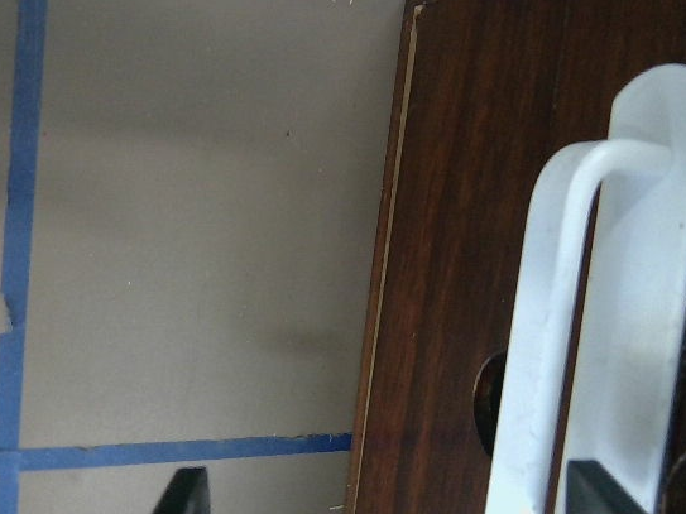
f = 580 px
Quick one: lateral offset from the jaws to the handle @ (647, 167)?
Roughly 62 mm right.
